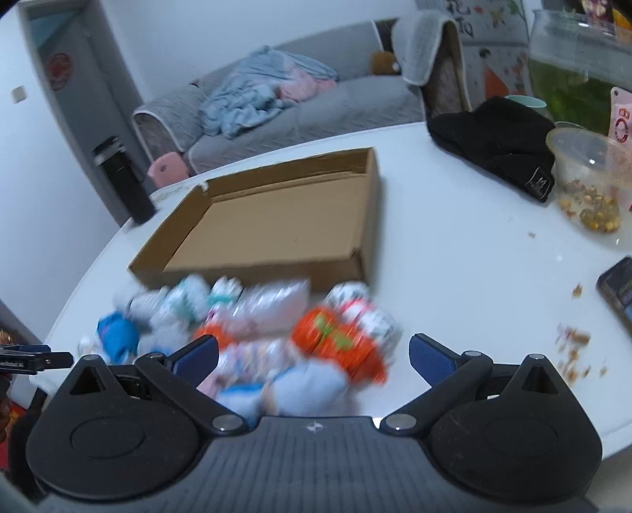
<question>How far apart are the cardboard tray seen at (276, 221) and the spot at pixel (529, 195) in real space, point to point?</question>
<answer>Just about 34.4 cm.</answer>
<question>The spot at pixel (355, 154): less than 30 cm from camera? (yes/no)</question>
<answer>No.</answer>
<question>Does the spot at pixel (484, 114) sit beyond the 20 cm mark from the camera? (yes/no)</question>
<answer>Yes.</answer>
